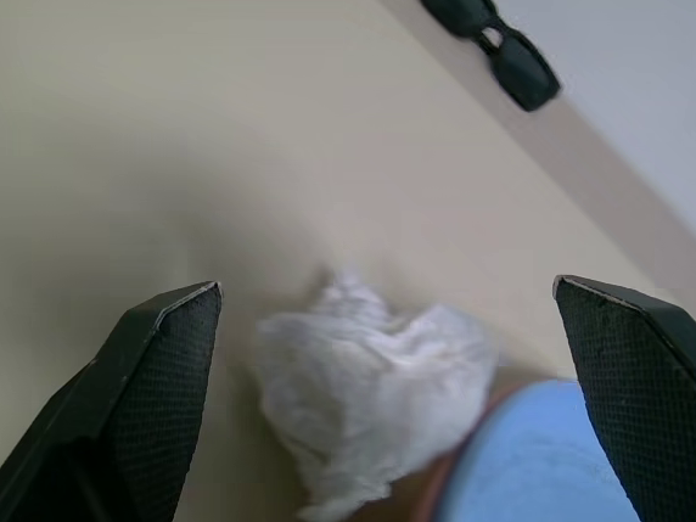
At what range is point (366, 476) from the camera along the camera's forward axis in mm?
110

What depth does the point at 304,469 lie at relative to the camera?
111 mm

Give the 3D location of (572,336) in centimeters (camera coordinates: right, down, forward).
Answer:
(4.4, 1.5, 9.7)

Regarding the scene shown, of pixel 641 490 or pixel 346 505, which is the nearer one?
pixel 641 490

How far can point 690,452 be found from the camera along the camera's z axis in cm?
6.3

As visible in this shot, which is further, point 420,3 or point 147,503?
point 420,3

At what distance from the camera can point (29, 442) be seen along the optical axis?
2.20 inches

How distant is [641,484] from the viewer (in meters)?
0.073

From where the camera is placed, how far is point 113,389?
6.0 cm

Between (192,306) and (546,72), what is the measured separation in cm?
38.9

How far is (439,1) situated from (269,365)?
1.110 ft

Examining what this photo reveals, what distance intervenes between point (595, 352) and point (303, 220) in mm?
101

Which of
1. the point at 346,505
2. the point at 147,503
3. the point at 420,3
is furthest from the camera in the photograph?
the point at 420,3

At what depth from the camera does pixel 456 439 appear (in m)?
0.130

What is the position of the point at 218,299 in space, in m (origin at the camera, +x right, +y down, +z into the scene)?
(-0.026, 0.008, 0.098)

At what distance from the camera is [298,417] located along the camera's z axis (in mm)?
115

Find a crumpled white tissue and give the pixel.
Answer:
[374, 391]
